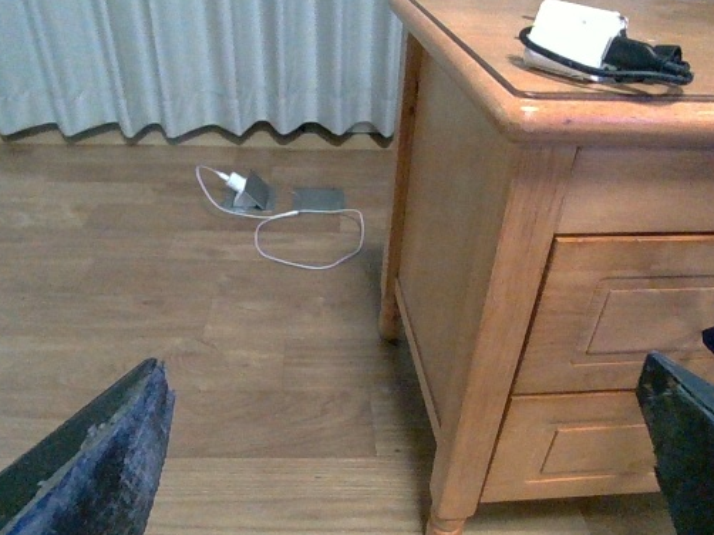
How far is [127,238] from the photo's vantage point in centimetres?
119.9

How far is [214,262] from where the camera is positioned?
113.3 centimetres

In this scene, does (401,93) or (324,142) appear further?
(324,142)

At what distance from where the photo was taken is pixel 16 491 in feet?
0.216

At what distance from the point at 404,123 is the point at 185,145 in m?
1.143

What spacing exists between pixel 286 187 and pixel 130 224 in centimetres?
40.0

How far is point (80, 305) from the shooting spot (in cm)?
99.5

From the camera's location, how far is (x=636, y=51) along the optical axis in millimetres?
308

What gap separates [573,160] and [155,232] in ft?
3.472

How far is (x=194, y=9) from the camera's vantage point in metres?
1.422

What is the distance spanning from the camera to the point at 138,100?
1.548 metres

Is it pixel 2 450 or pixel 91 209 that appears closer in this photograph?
pixel 2 450

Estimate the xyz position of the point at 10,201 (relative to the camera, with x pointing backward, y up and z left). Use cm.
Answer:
(-131.9, 15.7, 82.4)

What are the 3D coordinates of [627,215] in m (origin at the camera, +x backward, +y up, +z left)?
(-0.368, 0.033, -0.174)

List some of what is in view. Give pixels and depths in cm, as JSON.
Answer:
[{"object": "cabinet", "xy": [457, 202], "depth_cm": 48.8}, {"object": "charger", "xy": [578, 30], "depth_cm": 32.2}]

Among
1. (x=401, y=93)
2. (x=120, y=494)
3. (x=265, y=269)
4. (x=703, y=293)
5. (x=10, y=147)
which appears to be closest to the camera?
(x=120, y=494)

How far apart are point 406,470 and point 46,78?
138.5 centimetres

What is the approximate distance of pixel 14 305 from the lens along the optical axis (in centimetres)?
98.7
